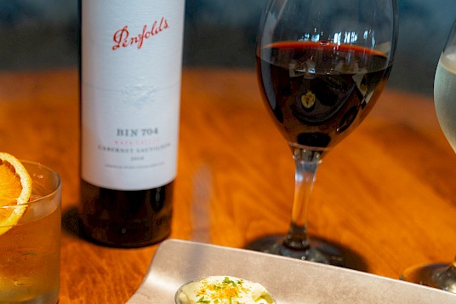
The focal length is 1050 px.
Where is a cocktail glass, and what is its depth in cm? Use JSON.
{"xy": [2, 259], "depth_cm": 68.8}
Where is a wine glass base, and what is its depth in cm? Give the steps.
Location: (308, 255)
Edges: (249, 243), (344, 257)
Size in the image = sqrt((344 - 249)^2 + (257 - 243)^2) = 96 px
True size: about 7.5 cm
Depth = focal length * true size / size in the image = 1050 * 7.5 / 96 = 82.0 cm
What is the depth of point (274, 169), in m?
0.99
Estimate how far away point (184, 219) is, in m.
0.88
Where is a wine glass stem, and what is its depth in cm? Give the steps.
Location: (302, 196)
Edges: (295, 249), (308, 149)
Size in the image = sqrt((308 - 295)^2 + (249 - 149)^2) = 101 px
True size: about 7.7 cm
Depth = focal length * true size / size in the image = 1050 * 7.7 / 101 = 80.0 cm
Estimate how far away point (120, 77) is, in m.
0.76
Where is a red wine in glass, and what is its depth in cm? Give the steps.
Location: (321, 89)
Edges: (265, 96), (385, 81)
Size in the image = sqrt((385 - 265)^2 + (96 - 81)^2) = 121 px
True size: about 8.6 cm
Depth = focal length * true size / size in the image = 1050 * 8.6 / 121 = 74.6 cm
